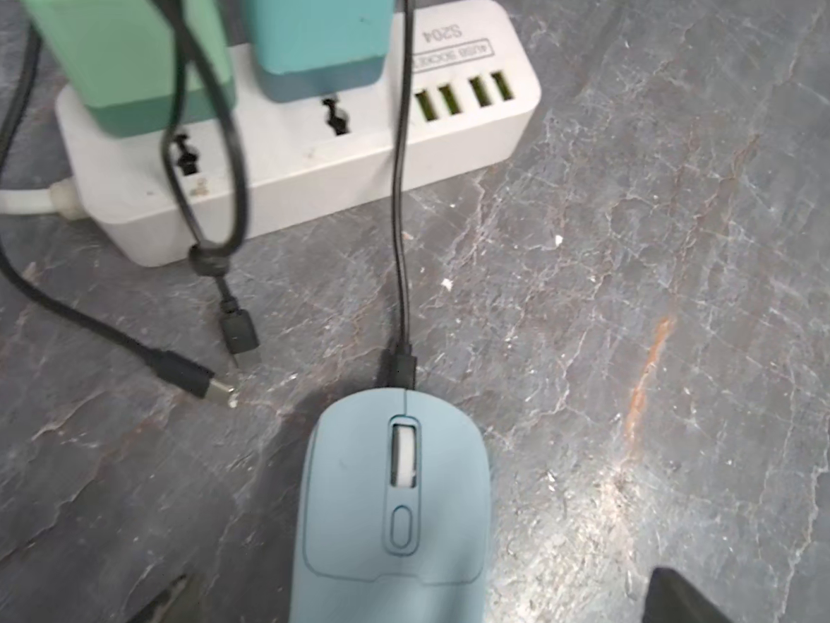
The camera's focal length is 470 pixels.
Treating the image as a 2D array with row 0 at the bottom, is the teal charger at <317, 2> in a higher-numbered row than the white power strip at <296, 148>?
yes

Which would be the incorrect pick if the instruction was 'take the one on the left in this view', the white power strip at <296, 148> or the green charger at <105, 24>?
the white power strip

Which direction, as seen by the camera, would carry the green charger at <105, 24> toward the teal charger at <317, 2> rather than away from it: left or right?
right

